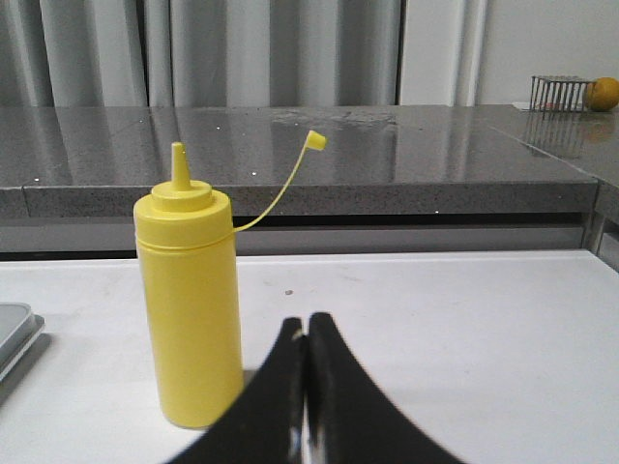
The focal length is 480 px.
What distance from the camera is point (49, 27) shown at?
1074mm

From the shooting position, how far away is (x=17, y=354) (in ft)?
1.301

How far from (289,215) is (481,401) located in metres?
0.301

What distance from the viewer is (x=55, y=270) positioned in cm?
57.8

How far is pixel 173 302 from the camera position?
30.5 cm

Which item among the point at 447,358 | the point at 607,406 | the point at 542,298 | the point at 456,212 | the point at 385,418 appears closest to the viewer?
the point at 385,418

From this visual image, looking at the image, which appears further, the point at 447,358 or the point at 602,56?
the point at 602,56

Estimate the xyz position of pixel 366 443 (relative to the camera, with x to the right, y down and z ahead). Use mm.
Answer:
(8, 30, 65)

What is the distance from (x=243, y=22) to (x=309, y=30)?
0.157 meters

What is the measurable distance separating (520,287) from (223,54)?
35.78 inches

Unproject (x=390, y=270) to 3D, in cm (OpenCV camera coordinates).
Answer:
(10.1, 6.0, 57.5)

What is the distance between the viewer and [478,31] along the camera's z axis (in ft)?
3.573

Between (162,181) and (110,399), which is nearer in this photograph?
(110,399)

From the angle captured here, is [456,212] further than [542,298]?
Yes

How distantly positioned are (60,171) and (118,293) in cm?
20.6

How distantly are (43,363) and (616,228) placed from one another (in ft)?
2.078

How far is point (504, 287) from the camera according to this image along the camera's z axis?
0.536 meters

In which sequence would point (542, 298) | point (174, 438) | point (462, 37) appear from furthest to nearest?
point (462, 37) → point (542, 298) → point (174, 438)

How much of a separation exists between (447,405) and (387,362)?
0.064 m

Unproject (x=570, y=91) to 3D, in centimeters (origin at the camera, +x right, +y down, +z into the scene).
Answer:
(59.2, -29.1, 108.0)

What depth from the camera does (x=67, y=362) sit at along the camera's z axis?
0.419 metres

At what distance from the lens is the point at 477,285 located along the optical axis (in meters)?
0.539

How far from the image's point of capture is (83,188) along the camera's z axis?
0.563 metres
